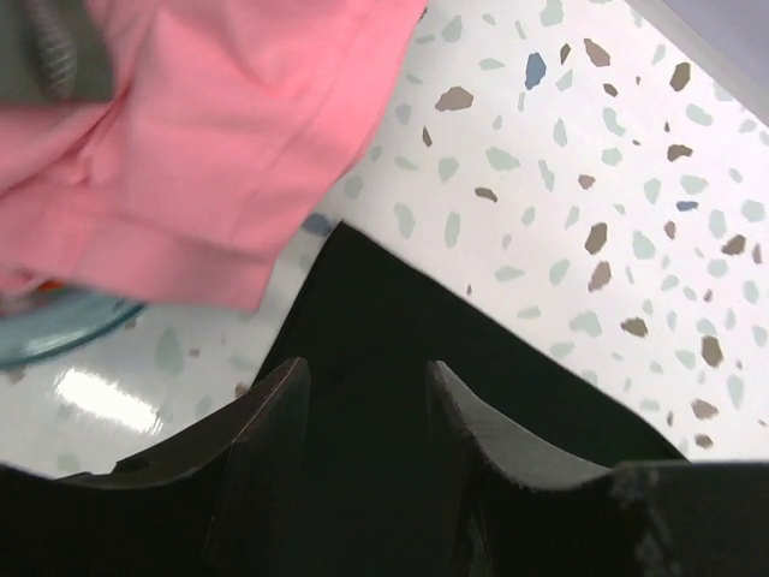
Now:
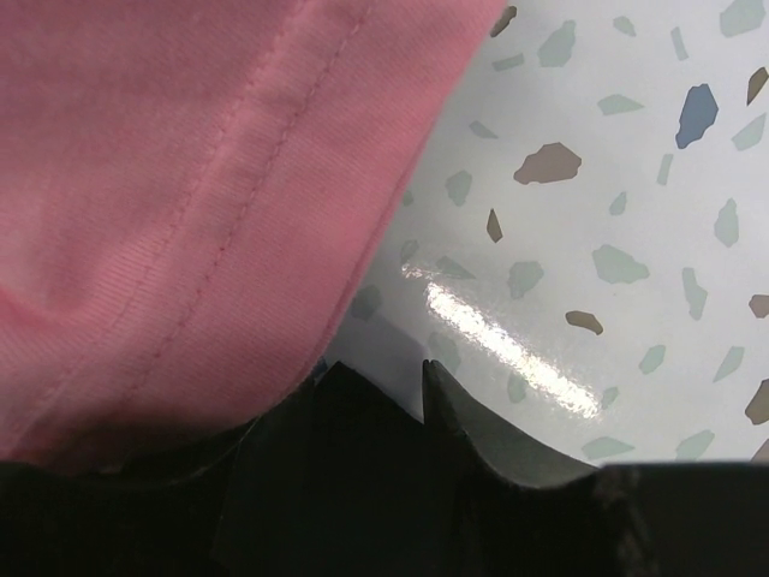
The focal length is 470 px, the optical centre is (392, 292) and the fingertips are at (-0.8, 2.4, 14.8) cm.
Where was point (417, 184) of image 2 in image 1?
[387, 106]
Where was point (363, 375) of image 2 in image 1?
[358, 230]
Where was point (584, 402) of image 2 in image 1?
[492, 242]
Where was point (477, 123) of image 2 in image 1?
[410, 75]
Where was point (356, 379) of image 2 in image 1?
[354, 233]
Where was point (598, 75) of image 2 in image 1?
[477, 47]
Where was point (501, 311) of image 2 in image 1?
[436, 190]
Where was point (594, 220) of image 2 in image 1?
[484, 132]
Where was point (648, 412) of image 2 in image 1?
[530, 248]
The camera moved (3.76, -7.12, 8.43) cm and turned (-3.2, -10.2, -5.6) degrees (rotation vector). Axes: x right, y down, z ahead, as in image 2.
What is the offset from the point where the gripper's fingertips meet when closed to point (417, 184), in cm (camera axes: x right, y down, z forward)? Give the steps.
Match in image 1: (387, 106)
Lens distortion: small
Without the rotation = (387, 106) rotated by (3.2, 10.2, 5.6) degrees = (493, 76)
Disparity in y = 76 - 184 = -108 px
Pixels from centre = 76 - 292 = -216 px
Depth = (focal length × move down - pixels from centre × move ahead) / disparity = (470 × (-7.12) - (-216) × 8.43) / (-108) = (-3346.4 - (-1820.88)) / (-108) = -1525.52 / (-108) = 14.1 cm
Right of the camera = (x - centre x) × depth / focal length = (417 - 392) × 14.1 / 470 = 0.8 cm
Down from the camera = (y - centre y) × depth / focal length = (184 - 292) × 14.1 / 470 = -3.2 cm
Offset = (right, down, depth) - fingertips = (0.8, -3.2, 14.1) - (-0.8, 2.4, 14.8) = (1.6, -5.6, -0.7) cm
Is that point where the fingertips would close? no
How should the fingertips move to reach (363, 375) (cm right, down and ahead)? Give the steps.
Match in image 1: (358, 230)
Lens distortion: small
Without the rotation = (358, 230) rotated by (3.2, 10.2, 5.6) degrees = (449, 204)
Disparity in y = 204 - 375 = -171 px
Pixels from centre = 204 - 292 = -88 px
Depth = (focal length × move down - pixels from centre × move ahead) / disparity = (470 × (-7.12) - (-88) × 8.43) / (-171) = (-3346.4 - (-741.84)) / (-171) = -2604.56 / (-171) = 15.2 cm
Right of the camera = (x - centre x) × depth / focal length = (363 - 392) × 15.2 / 470 = -0.9 cm
Down from the camera = (y - centre y) × depth / focal length = (375 - 292) × 15.2 / 470 = 2.7 cm
Offset = (right, down, depth) - fingertips = (-0.9, 2.7, 15.2) - (-0.8, 2.4, 14.8) = (-0.1, 0.3, 0.4) cm
Is that point where the fingertips would close? yes
